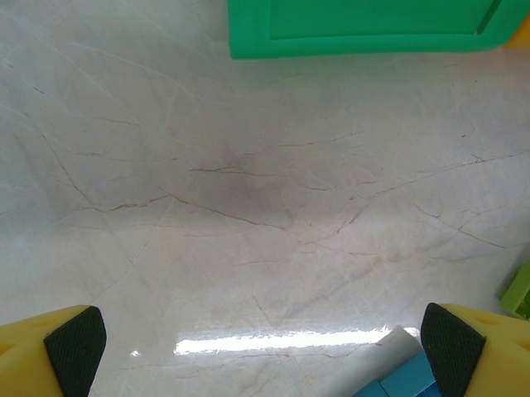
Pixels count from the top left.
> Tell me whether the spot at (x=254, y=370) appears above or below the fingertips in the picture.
below
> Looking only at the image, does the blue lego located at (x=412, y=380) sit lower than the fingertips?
yes
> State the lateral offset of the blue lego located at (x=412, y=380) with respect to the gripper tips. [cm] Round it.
right 8 centimetres
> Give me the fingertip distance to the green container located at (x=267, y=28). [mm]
104 millimetres
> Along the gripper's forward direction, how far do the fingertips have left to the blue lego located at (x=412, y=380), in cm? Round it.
4 centimetres
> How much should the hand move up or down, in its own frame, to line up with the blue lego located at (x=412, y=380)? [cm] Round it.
down 8 centimetres
